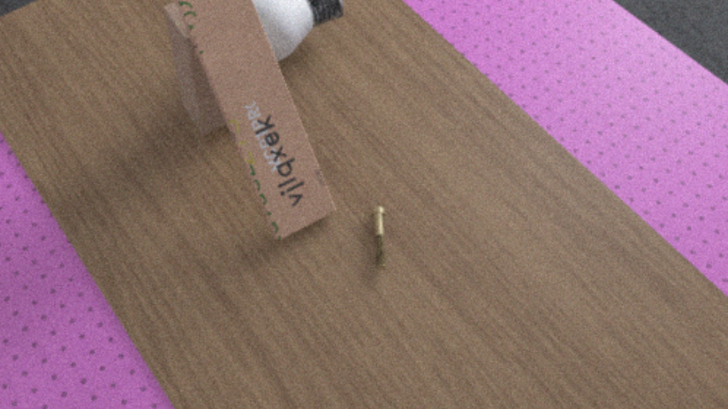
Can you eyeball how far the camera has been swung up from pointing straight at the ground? 32°
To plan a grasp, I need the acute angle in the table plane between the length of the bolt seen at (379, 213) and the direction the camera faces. 7°
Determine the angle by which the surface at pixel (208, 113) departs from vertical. 0°
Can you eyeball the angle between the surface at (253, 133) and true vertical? 44°
